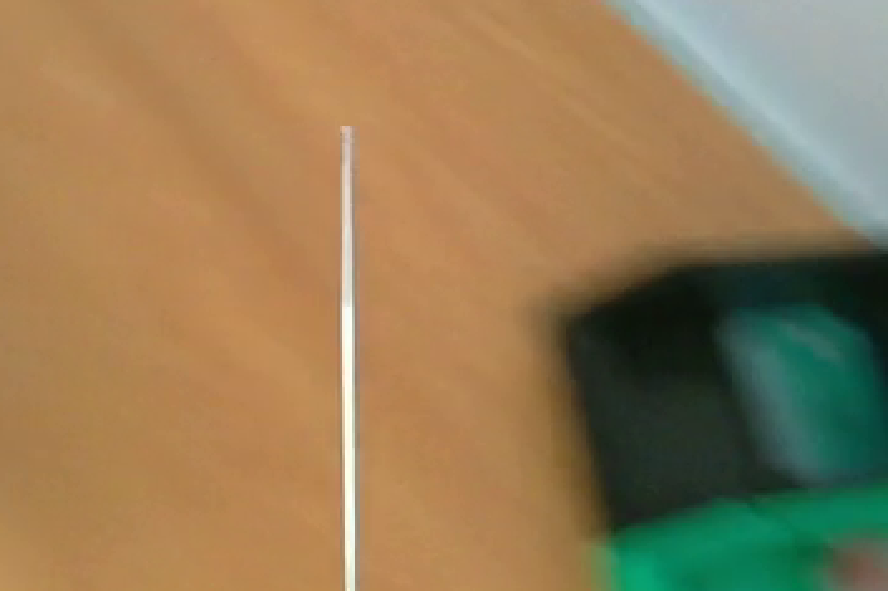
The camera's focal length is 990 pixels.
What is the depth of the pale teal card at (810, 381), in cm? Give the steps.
True size ≈ 9.1 cm
Endpoints: (781, 311), (850, 478)
Size in pixels = √((850 − 781)² + (478 − 311)²) = 181 px
Depth = focal length × true size ÷ size in pixels = 990 × 9.1 ÷ 181 = 49.8 cm
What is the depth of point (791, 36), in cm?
54.3
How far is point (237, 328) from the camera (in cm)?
48.3
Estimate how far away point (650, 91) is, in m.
0.59
